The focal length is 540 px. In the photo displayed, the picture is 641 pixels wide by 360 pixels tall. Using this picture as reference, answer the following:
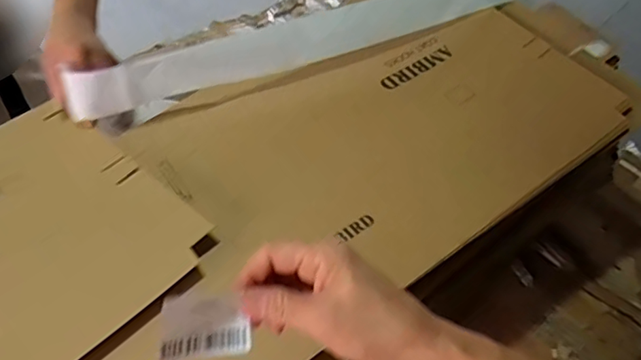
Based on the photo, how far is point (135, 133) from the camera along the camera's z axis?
61.4cm

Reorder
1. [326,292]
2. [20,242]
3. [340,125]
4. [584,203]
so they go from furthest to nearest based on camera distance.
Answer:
[584,203] > [340,125] > [20,242] > [326,292]

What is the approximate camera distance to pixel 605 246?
33.53 inches

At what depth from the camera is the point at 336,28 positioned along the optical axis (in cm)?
69.8

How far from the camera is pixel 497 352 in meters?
0.348

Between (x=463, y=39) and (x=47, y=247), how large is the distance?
0.571 meters

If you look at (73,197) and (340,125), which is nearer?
(73,197)

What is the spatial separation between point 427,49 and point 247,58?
251 mm

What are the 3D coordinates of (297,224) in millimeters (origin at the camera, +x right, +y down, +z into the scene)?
(-26, 50, 612)

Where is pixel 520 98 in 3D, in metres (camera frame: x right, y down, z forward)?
(0.271, -0.110, 0.740)

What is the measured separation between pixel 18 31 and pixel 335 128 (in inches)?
19.12

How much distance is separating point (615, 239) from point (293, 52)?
1.911ft

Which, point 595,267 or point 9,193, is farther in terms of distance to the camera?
point 595,267

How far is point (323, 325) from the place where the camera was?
1.092 feet

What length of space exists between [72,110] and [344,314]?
437 mm

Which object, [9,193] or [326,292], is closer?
[326,292]

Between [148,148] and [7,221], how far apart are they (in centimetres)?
15.5

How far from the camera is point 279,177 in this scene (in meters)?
0.611

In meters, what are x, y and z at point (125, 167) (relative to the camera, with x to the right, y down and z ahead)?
(-0.209, -0.013, 0.579)

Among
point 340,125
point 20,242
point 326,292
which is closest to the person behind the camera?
point 326,292

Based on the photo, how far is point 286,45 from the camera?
0.680m

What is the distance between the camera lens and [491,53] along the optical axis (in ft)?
2.419

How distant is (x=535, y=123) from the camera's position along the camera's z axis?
2.426 feet
